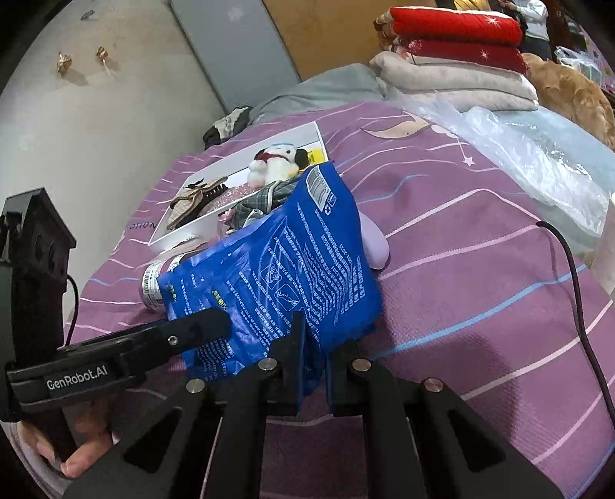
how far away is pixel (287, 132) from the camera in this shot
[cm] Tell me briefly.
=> The distance between the lens and pixel (287, 132) is 35.5 centimetres.
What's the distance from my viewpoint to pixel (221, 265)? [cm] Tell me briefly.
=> The depth of pixel (221, 265) is 13.4 centimetres.
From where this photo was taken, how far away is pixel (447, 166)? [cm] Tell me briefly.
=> The camera is separated from pixel (447, 166) by 19.2 centimetres.
